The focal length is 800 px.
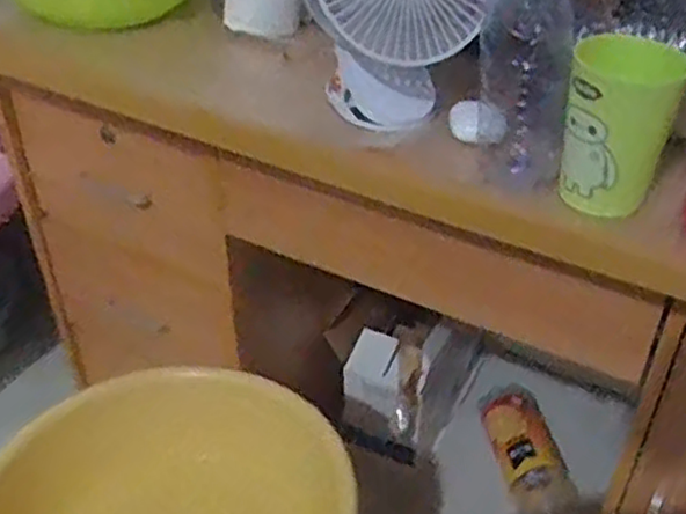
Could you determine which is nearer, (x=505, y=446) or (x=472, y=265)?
(x=472, y=265)

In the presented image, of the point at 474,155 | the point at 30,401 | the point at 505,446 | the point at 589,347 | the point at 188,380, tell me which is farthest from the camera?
the point at 30,401

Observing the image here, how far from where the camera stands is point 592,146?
0.57m

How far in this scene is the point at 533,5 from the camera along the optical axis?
555 mm

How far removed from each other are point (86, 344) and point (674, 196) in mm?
879

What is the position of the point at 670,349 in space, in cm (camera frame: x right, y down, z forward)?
(28.8, 8.1, 67.4)

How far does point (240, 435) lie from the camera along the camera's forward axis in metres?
0.90

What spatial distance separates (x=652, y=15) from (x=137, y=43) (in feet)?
1.72

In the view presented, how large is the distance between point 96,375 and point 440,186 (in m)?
0.76

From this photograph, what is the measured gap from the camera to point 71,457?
0.91 m

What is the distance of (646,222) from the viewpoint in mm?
581

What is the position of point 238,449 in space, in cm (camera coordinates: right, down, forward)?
(-11.7, 21.8, 90.6)

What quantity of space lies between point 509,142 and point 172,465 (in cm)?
55.0

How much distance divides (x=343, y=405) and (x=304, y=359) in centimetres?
10.0

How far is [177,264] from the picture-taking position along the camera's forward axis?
0.98 meters

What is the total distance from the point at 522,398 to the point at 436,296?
582 mm

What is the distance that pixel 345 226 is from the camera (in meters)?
0.79

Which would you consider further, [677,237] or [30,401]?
[30,401]

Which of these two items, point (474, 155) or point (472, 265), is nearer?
point (474, 155)

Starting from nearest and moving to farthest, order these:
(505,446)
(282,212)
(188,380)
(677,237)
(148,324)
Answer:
(677,237) → (282,212) → (188,380) → (148,324) → (505,446)

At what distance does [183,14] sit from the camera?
905 mm

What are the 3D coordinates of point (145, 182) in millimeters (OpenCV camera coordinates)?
(-220, -83, 927)

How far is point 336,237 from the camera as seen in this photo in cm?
80.2
